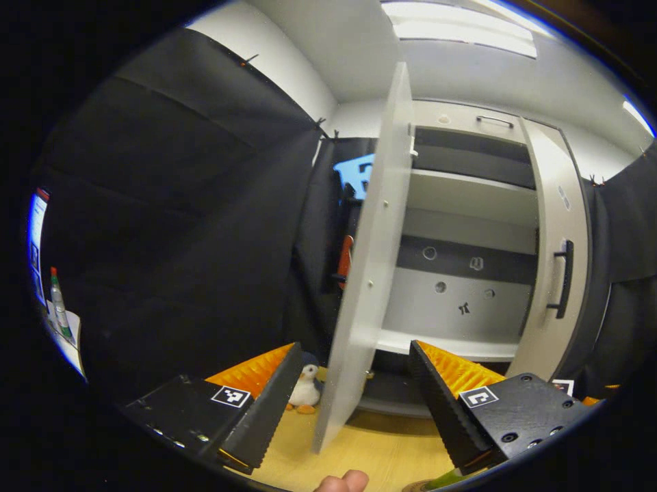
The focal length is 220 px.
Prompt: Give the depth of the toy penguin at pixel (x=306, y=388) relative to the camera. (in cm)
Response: Around 51.9 centimeters.

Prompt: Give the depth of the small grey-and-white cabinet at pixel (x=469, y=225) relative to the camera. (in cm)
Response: Around 57.1 centimeters.

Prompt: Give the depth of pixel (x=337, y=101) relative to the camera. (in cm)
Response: Around 187.1 centimeters.

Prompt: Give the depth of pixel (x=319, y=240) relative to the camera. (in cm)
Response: Around 103.3 centimeters.

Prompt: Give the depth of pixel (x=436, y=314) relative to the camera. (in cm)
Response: Around 57.8 centimeters.

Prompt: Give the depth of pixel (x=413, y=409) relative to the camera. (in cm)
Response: Around 35.1 centimeters.

